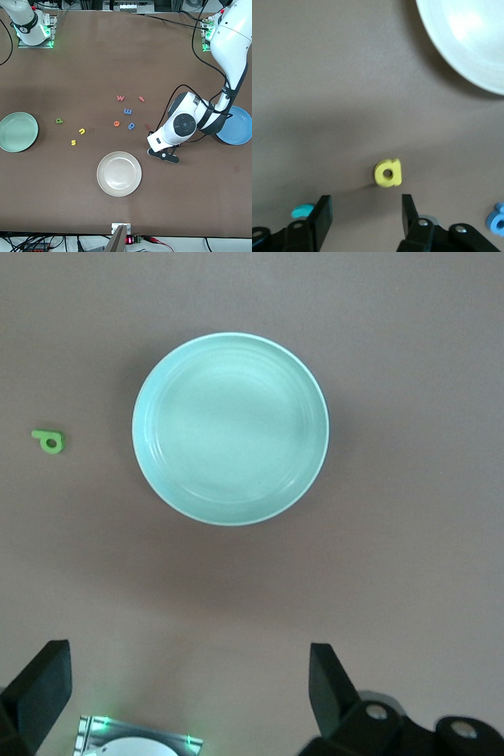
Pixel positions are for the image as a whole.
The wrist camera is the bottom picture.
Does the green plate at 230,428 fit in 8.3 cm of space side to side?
No.
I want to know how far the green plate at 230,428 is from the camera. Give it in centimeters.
43.0 cm.
